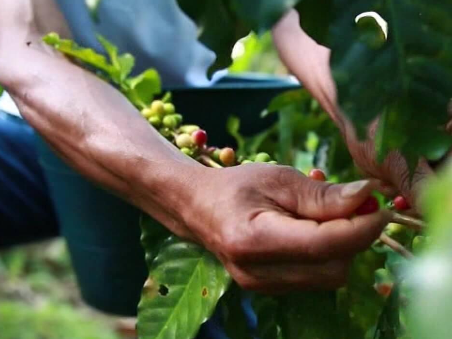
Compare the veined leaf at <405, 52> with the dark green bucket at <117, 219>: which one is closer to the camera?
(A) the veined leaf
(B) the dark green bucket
A
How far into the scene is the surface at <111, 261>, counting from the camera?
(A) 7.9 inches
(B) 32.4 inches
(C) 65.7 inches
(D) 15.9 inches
C
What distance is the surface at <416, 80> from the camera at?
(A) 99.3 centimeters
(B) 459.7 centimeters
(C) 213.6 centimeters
A
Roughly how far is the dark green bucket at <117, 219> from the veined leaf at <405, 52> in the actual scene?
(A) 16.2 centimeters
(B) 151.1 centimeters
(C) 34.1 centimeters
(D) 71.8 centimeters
D
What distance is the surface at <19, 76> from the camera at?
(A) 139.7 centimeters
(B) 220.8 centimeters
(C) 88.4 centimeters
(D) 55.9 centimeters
A
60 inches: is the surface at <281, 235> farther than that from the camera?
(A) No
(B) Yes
A
